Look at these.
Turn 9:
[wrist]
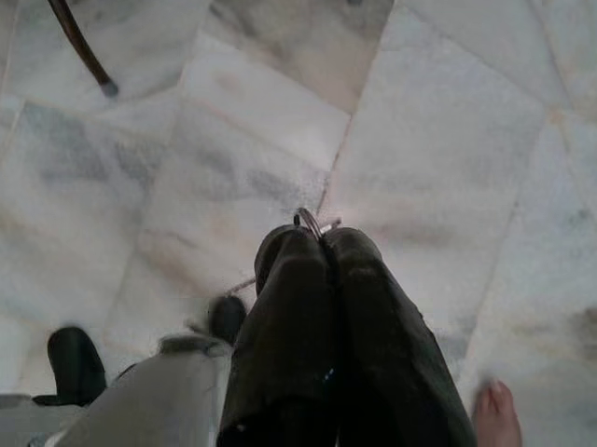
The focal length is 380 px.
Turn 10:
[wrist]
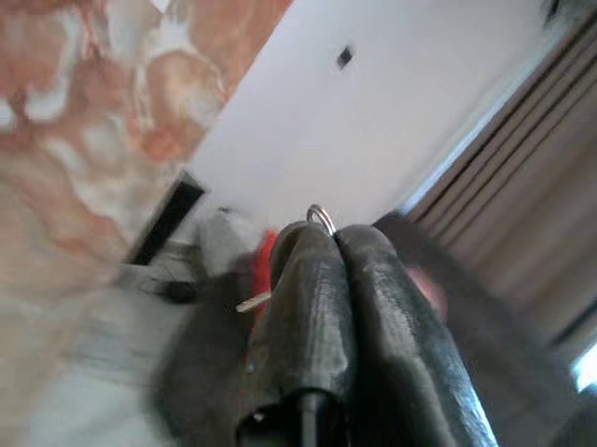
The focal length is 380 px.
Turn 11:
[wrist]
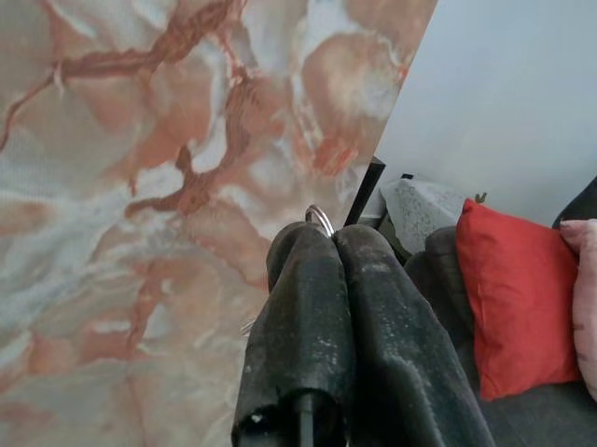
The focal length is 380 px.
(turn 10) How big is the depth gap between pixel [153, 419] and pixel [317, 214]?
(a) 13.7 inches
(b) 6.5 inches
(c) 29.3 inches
(c)

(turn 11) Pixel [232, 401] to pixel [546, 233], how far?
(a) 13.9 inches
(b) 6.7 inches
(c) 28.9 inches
(c)

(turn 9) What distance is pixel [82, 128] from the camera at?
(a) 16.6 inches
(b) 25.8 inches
(b)

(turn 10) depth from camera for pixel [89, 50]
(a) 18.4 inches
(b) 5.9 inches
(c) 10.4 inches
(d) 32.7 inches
(c)

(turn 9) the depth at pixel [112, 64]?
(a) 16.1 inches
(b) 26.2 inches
(b)

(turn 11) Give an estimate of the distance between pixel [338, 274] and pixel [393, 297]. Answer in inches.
0.4 inches

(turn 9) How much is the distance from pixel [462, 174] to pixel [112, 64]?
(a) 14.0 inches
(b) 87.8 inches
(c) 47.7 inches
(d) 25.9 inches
(d)

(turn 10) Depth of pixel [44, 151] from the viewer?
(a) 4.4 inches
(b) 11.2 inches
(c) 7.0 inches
(b)

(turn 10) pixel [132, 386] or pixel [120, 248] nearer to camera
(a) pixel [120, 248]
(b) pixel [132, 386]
(a)

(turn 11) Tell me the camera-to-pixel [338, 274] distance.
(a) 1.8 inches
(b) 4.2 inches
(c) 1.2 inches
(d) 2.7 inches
(d)

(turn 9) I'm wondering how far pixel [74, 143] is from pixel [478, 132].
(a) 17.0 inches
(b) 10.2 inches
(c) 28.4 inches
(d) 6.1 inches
(c)

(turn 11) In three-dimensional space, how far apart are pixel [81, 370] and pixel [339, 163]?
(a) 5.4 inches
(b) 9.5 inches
(b)

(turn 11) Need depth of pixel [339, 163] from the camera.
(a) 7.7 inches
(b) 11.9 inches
(b)

